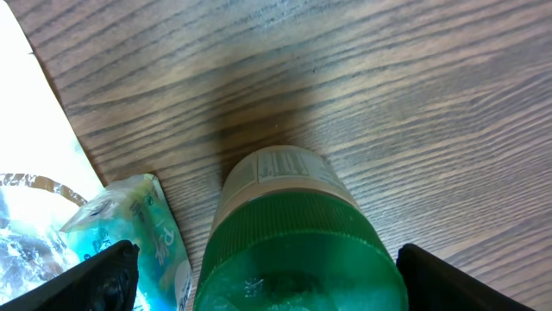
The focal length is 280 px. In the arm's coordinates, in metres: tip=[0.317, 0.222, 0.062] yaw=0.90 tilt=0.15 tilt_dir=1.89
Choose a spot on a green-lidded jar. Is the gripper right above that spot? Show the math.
Green-lidded jar: pixel (296, 257)
Spot straight below the gripper: (264, 179)
Gap right in the image ≈ 0.003 m
Gap up in the image ≈ 0.017 m, after correcting for the viewing angle (in raw pixels, the point is below the landing spot)
Image right, in the arm's axes = (cos(yaw), sin(yaw)) = (cos(0.90), sin(0.90)) = (0.622, 0.783)
Image up, in the arm's axes = (-sin(yaw), cos(yaw)) = (-0.783, 0.622)
Move = gap right × image right + gap up × image up = 0.003 × (0.622, 0.783) + 0.017 × (-0.783, 0.622) = (-0.011, 0.013) m
Target = tip + move = (0.317, 0.222) + (-0.011, 0.013) = (0.306, 0.235) m
Length of the move = √((-0.011)² + 0.013²) = 0.017 m
Lined up (within 0.02 m)? 0.017 < 0.02, so yes
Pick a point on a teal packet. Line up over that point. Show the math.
Teal packet: pixel (127, 214)
Spot straight below the gripper: (264, 179)
Gap right in the image ≈ -0.059 m
Gap up in the image ≈ 0.003 m
Image right, in the arm's axes = (cos(yaw), sin(yaw)) = (cos(0.90), sin(0.90)) = (0.622, 0.783)
Image up, in the arm's axes = (-sin(yaw), cos(yaw)) = (-0.783, 0.622)
Move = gap right × image right + gap up × image up = -0.059 × (0.622, 0.783) + 0.003 × (-0.783, 0.622) = (-0.039, -0.044) m
Target = tip + move = (0.317, 0.222) + (-0.039, -0.044) = (0.278, 0.178) m
Length of the move = √((-0.039)² + (-0.044)²) = 0.059 m
Lined up already (within 0.02 m)? 0.059 ≥ 0.02, so no
